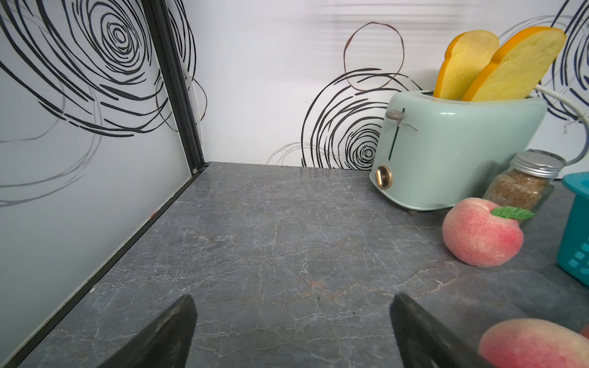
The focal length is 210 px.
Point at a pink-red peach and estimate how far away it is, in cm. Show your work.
Position in the image: (483, 238)
Endpoints: (461, 259), (495, 216)
Apparent size = sqrt((495 - 461)^2 + (259 - 216)^2) = 55 px
Real size: about 6.1 cm
Distance = focal length * real size / apparent size = 210 * 6.1 / 55 = 23.3 cm
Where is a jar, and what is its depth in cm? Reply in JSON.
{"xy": [522, 187], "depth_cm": 25.5}
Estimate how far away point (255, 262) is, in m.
0.27
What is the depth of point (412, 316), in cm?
7.9
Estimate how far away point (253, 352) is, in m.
0.19
